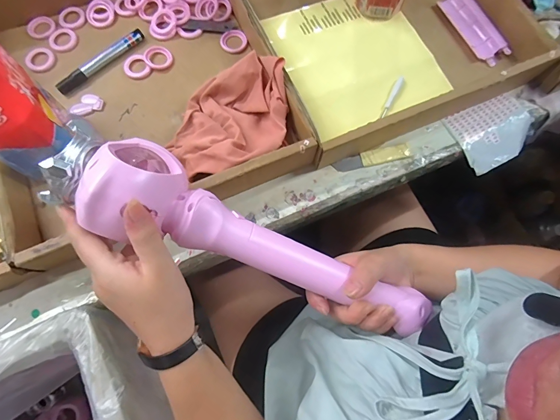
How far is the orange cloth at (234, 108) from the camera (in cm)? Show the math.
Endpoints: (165, 146), (283, 67)
True size ≈ 17.6 cm
Size in pixels = √((283 − 165)² + (146 − 67)²) = 142 px
Focal length ≈ 340 px
Distance = focal length × true size / size in pixels = 340 × 17.6 / 142 = 42.1 cm
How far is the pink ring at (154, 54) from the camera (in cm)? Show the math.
Endpoints: (144, 57), (173, 57)
True size ≈ 4.1 cm
Size in pixels = 173 − 144 = 29 px
Distance = focal length × true size / size in pixels = 340 × 4.1 / 29 = 48.1 cm
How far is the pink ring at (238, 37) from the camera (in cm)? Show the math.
Endpoints: (219, 41), (248, 41)
True size ≈ 4.1 cm
Size in pixels = 248 − 219 = 29 px
Distance = focal length × true size / size in pixels = 340 × 4.1 / 29 = 48.1 cm
